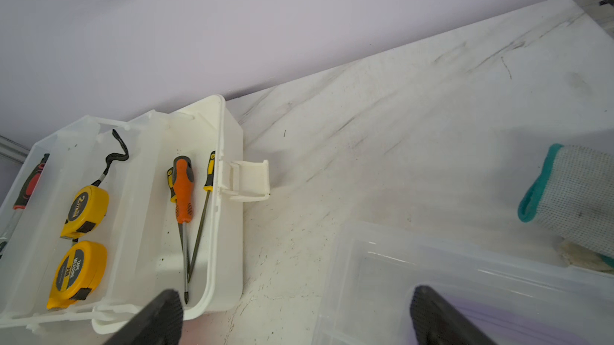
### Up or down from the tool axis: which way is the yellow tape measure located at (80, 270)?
down

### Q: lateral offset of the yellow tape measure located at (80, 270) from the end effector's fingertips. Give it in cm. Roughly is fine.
left 25

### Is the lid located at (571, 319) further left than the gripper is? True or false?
False.

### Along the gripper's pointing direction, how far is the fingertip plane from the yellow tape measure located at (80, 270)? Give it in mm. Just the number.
141

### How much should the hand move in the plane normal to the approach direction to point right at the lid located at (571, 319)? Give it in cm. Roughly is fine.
right 22 and down 11

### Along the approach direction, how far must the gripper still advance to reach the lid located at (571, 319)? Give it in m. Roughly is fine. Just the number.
0.06

